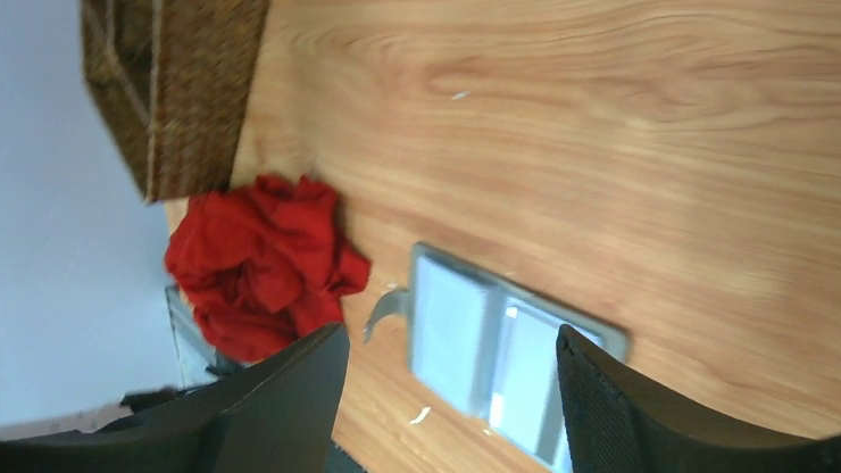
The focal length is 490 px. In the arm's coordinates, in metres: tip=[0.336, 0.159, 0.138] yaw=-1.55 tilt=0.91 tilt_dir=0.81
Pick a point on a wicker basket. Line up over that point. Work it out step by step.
Wicker basket: pixel (171, 50)
Where the gripper would land: (623, 260)
Gap right in the picture ≈ -0.340 m
Gap up in the picture ≈ 0.119 m
Picture right, in the arm's axes = (cos(yaw), sin(yaw)) = (cos(-1.55), sin(-1.55)) = (0.021, -1.000)
Picture up, in the arm's axes = (-sin(yaw), cos(yaw)) = (1.000, 0.021)
Move = gap right × picture right + gap up × picture up = -0.340 × (0.021, -1.000) + 0.119 × (1.000, 0.021) = (0.112, 0.342) m
New position = tip + move = (0.336, 0.159) + (0.112, 0.342) = (0.448, 0.501) m
Length of the move = √(0.112² + 0.342²) = 0.360 m
Lined up before moving (within 0.02 m)? 0.360 ≥ 0.02, so no
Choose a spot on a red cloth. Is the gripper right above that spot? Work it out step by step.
Red cloth: pixel (264, 264)
Where the gripper would land: (623, 260)
Gap right in the picture ≈ -0.308 m
Gap up in the picture ≈ -0.052 m
Picture right, in the arm's axes = (cos(yaw), sin(yaw)) = (cos(-1.55), sin(-1.55)) = (0.021, -1.000)
Picture up, in the arm's axes = (-sin(yaw), cos(yaw)) = (1.000, 0.021)
Move = gap right × picture right + gap up × picture up = -0.308 × (0.021, -1.000) + (-0.052) × (1.000, 0.021) = (-0.058, 0.307) m
New position = tip + move = (0.336, 0.159) + (-0.058, 0.307) = (0.278, 0.466) m
Length of the move = √((-0.058)² + 0.307²) = 0.312 m
Lined up (within 0.02 m)? 0.312 ≥ 0.02, so no
